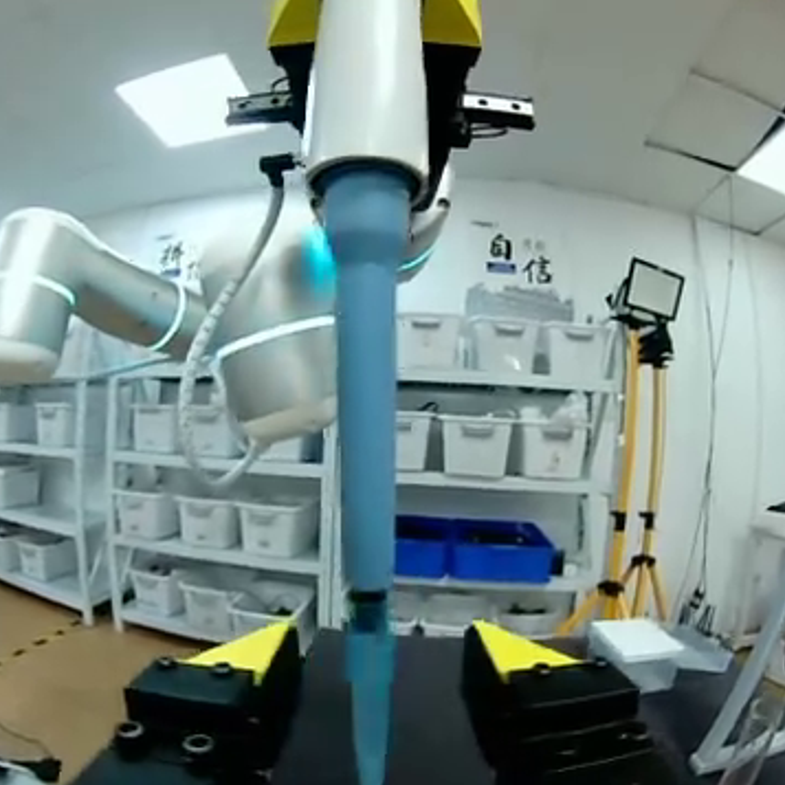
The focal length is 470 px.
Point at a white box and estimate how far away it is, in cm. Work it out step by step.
Pixel: (476, 440)
Opposite edges: (445, 446), (509, 446)
Apparent span = 509 - 445 = 64 px
Real span: about 24.8 cm
Depth = focal length * real span / apparent span = 470 * 24.8 / 64 = 182.1 cm
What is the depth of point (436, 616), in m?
2.092
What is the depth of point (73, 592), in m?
2.168
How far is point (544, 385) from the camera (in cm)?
178.3
